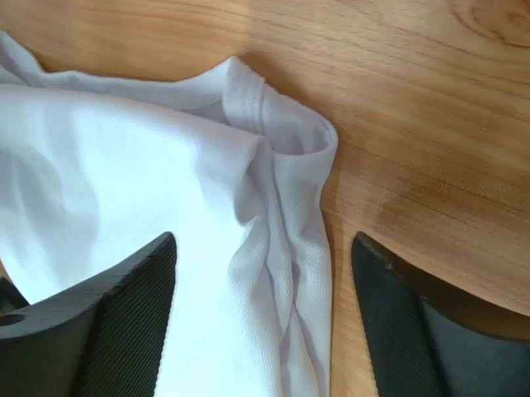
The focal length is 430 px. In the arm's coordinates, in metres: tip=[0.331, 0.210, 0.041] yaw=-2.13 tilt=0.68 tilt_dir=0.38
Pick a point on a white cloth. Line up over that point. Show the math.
White cloth: pixel (129, 159)
Spot straight below the gripper: (280, 221)
Error right in the picture ≈ -0.069 m
Error up in the picture ≈ 0.011 m
Picture right, in the arm's axes = (cos(yaw), sin(yaw)) = (cos(-2.13), sin(-2.13)) = (-0.531, -0.848)
Picture up, in the arm's axes = (-sin(yaw), cos(yaw)) = (0.848, -0.531)
Move = error right × picture right + error up × picture up = -0.069 × (-0.531, -0.848) + 0.011 × (0.848, -0.531) = (0.046, 0.053) m
Target = tip + move = (0.331, 0.210) + (0.046, 0.053) = (0.377, 0.263) m
Length of the move = √(0.046² + 0.053²) = 0.070 m
Lined up before moving (within 0.02 m)? 0.070 ≥ 0.02, so no
